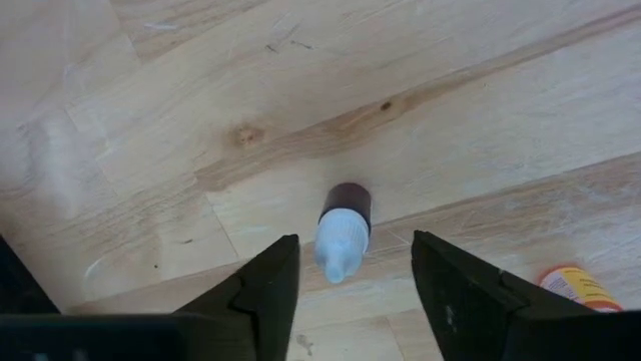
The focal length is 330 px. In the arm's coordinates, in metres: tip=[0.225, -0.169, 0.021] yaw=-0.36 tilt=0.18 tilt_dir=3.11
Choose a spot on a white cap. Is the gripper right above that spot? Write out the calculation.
White cap: pixel (344, 229)
Going straight down, the gripper lands at: (353, 240)
Offset right in the picture ≈ -0.003 m
Offset up in the picture ≈ 0.008 m
Picture right, in the arm's axes = (cos(yaw), sin(yaw)) = (cos(-0.36), sin(-0.36)) = (0.936, -0.352)
Picture up, in the arm's axes = (-sin(yaw), cos(yaw)) = (0.352, 0.936)
Move = offset right * picture right + offset up * picture up = -0.003 * (0.936, -0.352) + 0.008 * (0.352, 0.936) = (0.000, 0.009) m
Target = tip + move = (0.225, -0.169) + (0.000, 0.009) = (0.225, -0.160) m
Distance to move = sqrt(0.000^2 + 0.009^2) = 0.009 m
Lined up (within 0.02 m)? 0.009 < 0.02, so yes
